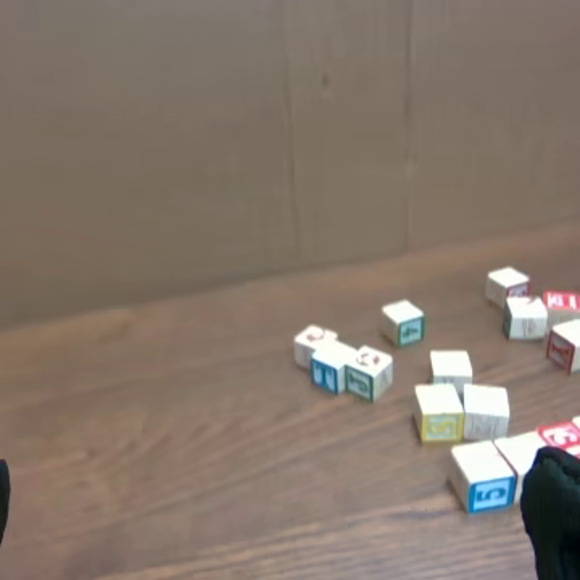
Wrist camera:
The lateral move that lines the hand up with the cow cube seen at <575, 345> is 28 centimeters to the right.
Depth-wise, along the approach, the cow cube seen at <575, 345> lies in front of the fingers by 30 centimeters.
